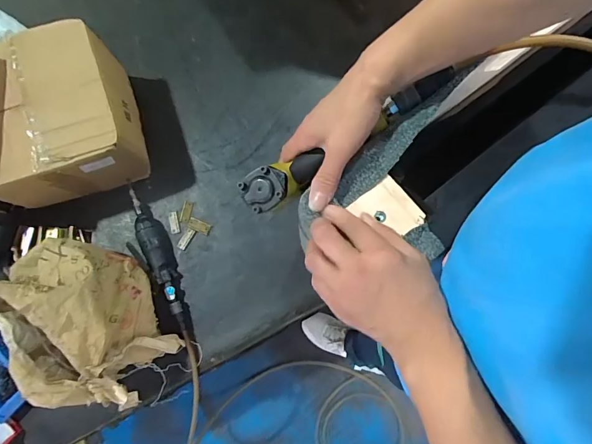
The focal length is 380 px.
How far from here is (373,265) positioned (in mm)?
305

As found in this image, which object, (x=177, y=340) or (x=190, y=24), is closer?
(x=177, y=340)

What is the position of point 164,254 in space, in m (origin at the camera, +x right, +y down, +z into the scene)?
(-0.287, 0.072, 0.821)

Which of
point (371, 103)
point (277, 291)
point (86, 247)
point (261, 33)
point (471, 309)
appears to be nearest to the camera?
point (471, 309)

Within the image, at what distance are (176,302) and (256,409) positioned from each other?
605 mm

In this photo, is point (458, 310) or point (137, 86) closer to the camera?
point (458, 310)

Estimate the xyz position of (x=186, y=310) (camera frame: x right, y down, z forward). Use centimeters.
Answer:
(-24.1, 19.4, 82.7)

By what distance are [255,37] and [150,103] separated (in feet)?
1.009

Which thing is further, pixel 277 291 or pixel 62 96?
pixel 277 291

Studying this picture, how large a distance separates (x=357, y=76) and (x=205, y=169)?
24.12 inches

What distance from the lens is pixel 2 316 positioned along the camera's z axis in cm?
57.1

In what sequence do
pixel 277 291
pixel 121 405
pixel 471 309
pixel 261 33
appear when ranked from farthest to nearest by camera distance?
1. pixel 261 33
2. pixel 277 291
3. pixel 121 405
4. pixel 471 309

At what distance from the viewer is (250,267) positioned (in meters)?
0.857

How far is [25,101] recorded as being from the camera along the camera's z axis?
2.286 ft

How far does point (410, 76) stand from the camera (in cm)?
33.4

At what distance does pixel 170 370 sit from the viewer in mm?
805

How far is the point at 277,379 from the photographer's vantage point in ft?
4.026

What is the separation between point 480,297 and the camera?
0.294 meters

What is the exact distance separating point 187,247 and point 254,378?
596 mm

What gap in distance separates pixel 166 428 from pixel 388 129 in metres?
1.282

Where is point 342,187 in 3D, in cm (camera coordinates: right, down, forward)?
(4.7, -3.5, 38.2)

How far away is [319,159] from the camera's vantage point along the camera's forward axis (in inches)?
16.05

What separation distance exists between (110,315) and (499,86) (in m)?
0.683
